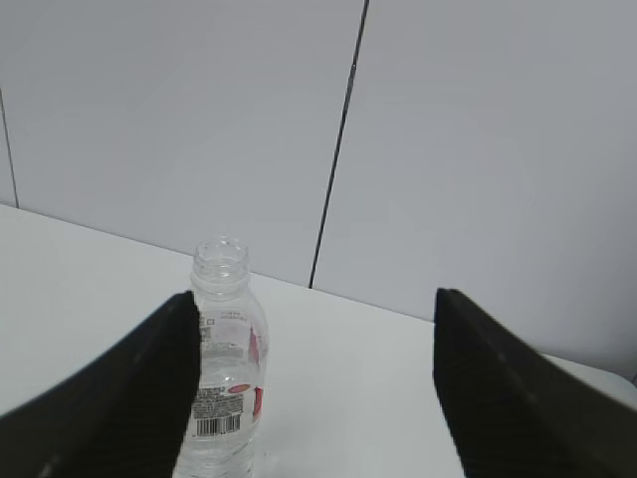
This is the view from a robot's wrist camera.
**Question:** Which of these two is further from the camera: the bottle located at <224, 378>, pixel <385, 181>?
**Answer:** Pixel <385, 181>

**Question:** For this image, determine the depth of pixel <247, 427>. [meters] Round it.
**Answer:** Roughly 0.30 meters

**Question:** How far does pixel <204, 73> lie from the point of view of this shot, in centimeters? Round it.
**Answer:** Roughly 47 centimeters

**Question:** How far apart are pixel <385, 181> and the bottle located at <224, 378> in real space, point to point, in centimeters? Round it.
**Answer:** Roughly 28 centimeters

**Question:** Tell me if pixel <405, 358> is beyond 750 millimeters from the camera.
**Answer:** Nope

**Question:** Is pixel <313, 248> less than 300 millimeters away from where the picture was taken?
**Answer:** Nope

